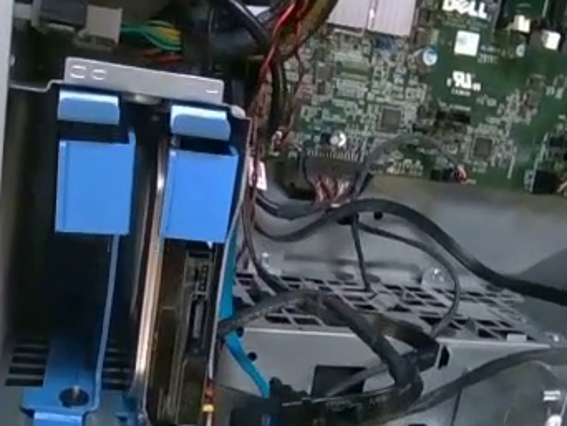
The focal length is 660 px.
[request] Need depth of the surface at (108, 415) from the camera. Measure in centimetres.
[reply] 21.9
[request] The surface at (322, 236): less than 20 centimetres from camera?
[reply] no
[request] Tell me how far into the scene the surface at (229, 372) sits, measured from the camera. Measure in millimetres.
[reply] 255
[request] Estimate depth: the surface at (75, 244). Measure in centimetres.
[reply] 32.7
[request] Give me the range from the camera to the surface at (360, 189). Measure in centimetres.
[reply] 35.3
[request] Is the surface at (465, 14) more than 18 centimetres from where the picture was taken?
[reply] yes
